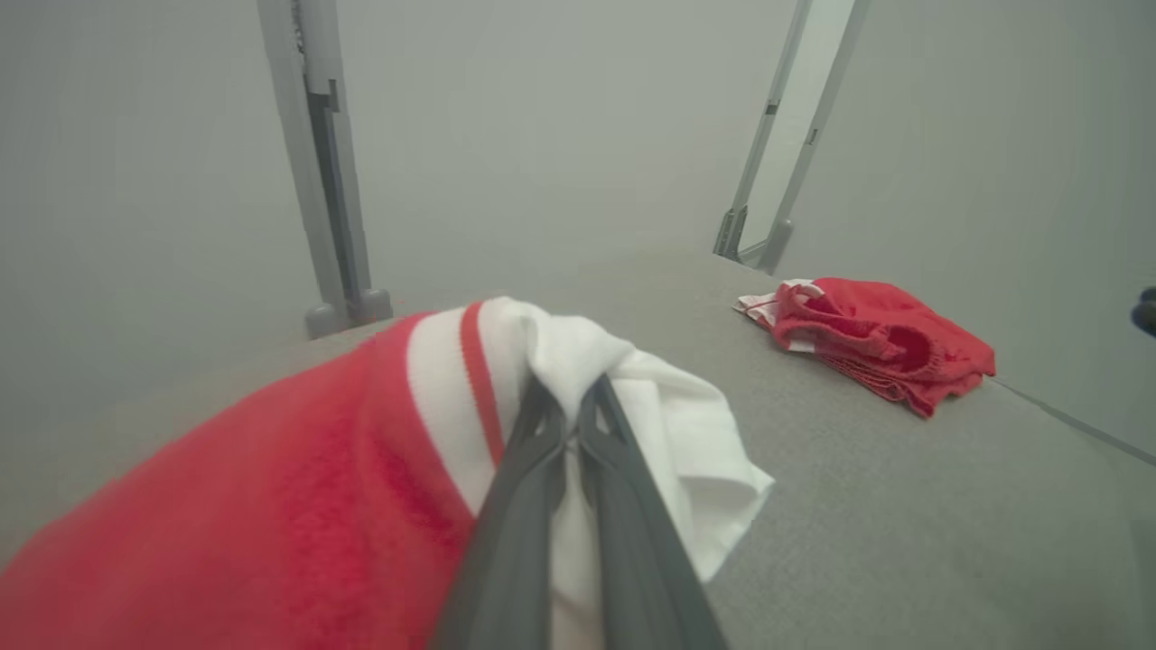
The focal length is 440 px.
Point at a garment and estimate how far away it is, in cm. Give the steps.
Position in the image: (853, 321)
Edges: (779, 287), (977, 386)
Size in the image = sqrt((977 - 779)^2 + (386 - 287)^2) = 221 px
Physical size: about 17.4 cm
Distance = focal length * physical size / size in the image = 440 * 17.4 / 221 = 34.6 cm
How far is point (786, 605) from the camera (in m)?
0.193
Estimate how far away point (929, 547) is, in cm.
22.8
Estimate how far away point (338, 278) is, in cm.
58.6
